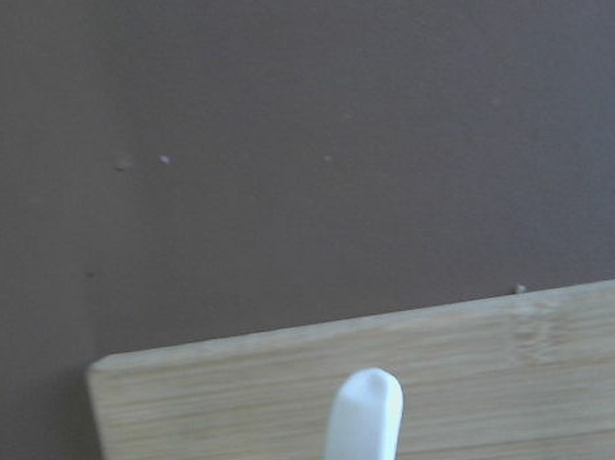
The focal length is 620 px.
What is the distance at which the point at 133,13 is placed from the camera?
21.1 centimetres

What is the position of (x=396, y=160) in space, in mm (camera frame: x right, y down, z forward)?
(29, -23, 203)

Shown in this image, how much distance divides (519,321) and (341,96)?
0.091 metres

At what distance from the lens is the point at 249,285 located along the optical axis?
0.210 meters

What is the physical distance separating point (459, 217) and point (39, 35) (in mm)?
157

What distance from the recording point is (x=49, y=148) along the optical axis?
0.217 metres

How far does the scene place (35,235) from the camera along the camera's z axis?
0.219m

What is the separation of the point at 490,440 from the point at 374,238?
0.072m

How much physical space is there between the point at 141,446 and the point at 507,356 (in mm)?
120

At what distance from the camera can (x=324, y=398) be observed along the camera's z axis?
7.53 inches

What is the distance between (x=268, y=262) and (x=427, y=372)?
64 mm

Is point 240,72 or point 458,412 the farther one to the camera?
point 240,72

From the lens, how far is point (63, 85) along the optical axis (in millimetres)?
215

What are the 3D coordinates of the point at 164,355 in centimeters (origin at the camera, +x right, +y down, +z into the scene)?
(-4.7, 4.1, 19.9)

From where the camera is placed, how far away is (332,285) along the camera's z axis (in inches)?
8.15

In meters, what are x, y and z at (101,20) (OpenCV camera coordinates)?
(-0.070, -0.072, 0.212)

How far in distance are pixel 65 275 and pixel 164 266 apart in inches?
1.45

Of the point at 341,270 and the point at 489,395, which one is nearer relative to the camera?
the point at 489,395

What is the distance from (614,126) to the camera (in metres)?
0.195

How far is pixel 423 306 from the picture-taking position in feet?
0.667
